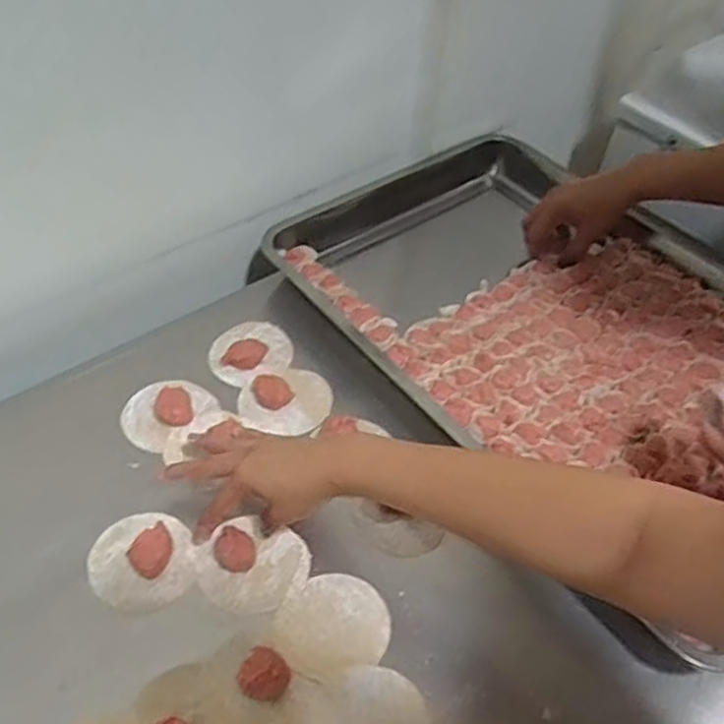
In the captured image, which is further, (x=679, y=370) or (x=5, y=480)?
(x=5, y=480)

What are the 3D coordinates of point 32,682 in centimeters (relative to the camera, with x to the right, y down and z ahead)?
(-36.9, 35.9, 78.6)

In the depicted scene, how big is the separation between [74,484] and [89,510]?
0.04 m

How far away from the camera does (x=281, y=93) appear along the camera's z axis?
32.29 inches

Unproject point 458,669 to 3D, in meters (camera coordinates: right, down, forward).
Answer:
(0.072, 0.229, 0.522)

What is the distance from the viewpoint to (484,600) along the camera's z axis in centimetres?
54.6

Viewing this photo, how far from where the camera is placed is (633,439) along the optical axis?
62.8 centimetres

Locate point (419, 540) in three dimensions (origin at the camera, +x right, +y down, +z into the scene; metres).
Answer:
(0.047, 0.146, 0.574)

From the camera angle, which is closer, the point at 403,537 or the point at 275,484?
the point at 275,484

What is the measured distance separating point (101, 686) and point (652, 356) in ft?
2.32

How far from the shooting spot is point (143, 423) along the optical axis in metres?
0.65

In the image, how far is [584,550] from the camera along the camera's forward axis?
0.38 metres

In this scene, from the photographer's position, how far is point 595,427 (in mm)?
633

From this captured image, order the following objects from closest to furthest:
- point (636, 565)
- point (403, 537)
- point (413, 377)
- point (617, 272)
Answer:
point (636, 565), point (403, 537), point (413, 377), point (617, 272)

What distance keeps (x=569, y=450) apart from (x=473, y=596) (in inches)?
6.22

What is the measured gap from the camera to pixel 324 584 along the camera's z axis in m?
0.56

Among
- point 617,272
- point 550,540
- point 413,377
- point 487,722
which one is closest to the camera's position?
point 550,540

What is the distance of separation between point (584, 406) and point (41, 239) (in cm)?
62.9

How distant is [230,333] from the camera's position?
2.404 feet

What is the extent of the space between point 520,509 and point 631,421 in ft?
0.92

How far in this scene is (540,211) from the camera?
0.79 metres

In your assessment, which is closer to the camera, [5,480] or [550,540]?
[550,540]

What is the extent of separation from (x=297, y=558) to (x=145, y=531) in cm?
12.6
